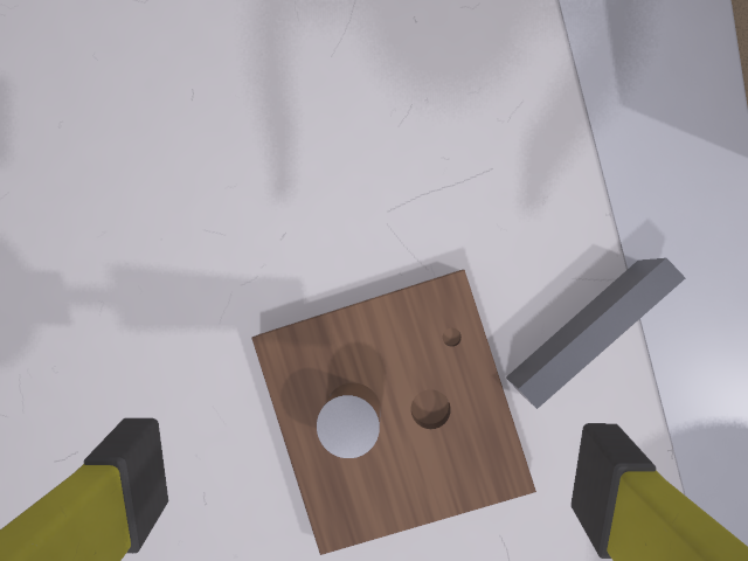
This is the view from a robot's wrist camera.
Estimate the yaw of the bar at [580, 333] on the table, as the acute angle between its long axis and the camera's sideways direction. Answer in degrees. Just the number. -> 42
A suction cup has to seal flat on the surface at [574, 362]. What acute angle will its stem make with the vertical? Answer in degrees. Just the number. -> 0
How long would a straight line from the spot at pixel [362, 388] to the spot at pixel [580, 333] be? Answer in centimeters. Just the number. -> 10
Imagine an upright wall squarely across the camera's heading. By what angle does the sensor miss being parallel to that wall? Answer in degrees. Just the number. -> 87
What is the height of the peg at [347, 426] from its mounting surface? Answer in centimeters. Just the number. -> 2
